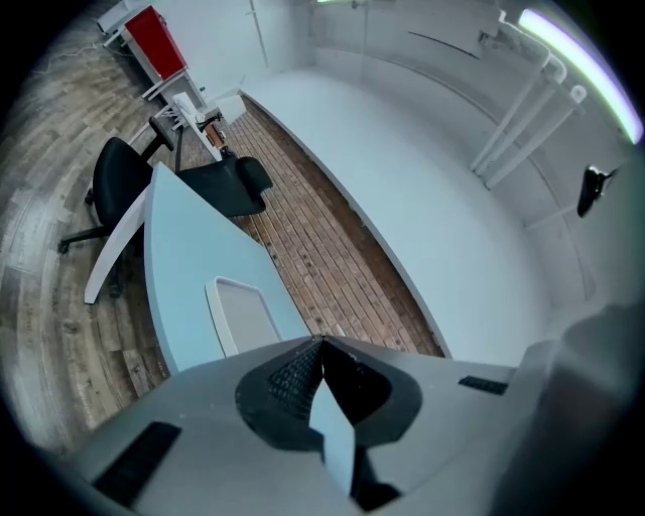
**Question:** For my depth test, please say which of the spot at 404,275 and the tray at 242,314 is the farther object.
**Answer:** the spot at 404,275

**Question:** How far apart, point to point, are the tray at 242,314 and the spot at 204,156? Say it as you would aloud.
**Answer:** one hundred ninety-five centimetres

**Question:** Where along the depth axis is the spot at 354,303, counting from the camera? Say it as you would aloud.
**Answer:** ninety-five centimetres

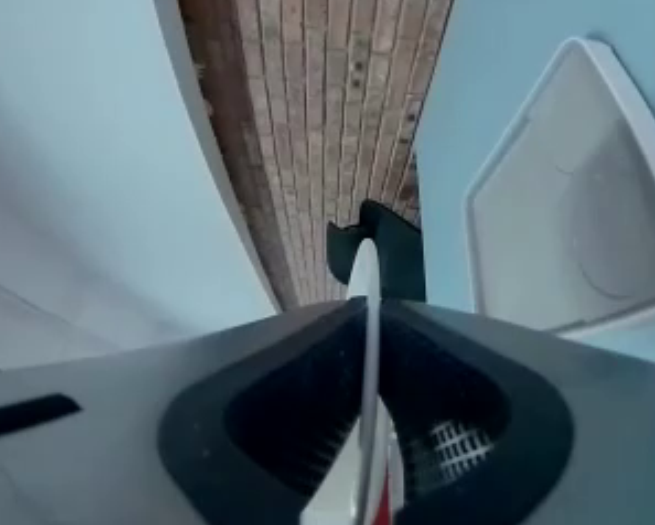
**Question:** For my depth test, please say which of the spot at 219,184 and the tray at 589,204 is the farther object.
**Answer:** the spot at 219,184

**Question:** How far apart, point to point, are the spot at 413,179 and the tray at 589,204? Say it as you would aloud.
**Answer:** one hundred eight centimetres

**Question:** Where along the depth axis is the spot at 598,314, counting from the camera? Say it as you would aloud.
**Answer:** twenty-one centimetres

